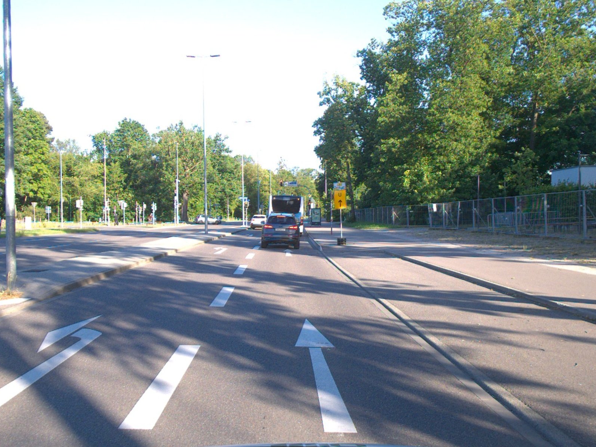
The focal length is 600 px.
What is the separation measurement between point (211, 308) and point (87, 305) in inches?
85.0

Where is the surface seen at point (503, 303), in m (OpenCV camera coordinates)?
(3.54, 1.31, 10.47)

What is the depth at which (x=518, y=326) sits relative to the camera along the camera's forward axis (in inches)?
329

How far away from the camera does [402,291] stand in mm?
12805

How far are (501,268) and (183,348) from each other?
1041cm

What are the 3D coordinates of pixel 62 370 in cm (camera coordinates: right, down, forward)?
(-236, 140, 599)

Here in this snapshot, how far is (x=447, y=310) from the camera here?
32.8 feet

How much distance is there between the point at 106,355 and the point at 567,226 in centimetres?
3648

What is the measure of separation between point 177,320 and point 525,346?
4802 millimetres

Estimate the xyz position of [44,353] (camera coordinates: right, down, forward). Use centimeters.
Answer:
(-288, 140, 679)

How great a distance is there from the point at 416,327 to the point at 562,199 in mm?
33771

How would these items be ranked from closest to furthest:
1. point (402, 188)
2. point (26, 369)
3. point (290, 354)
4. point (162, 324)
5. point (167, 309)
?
point (26, 369) → point (290, 354) → point (162, 324) → point (167, 309) → point (402, 188)

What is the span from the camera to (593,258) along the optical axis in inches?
666

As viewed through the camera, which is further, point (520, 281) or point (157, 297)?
point (520, 281)

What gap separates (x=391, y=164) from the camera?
63.6 meters

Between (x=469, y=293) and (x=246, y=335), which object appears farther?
(x=469, y=293)

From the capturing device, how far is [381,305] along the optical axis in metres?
11.0

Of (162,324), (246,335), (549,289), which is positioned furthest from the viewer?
(549,289)

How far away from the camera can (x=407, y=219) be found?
54.7 m

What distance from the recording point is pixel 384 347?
24.3 feet

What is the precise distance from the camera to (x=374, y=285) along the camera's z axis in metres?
14.0

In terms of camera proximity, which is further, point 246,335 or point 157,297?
point 157,297

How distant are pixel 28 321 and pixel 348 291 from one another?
6606 mm
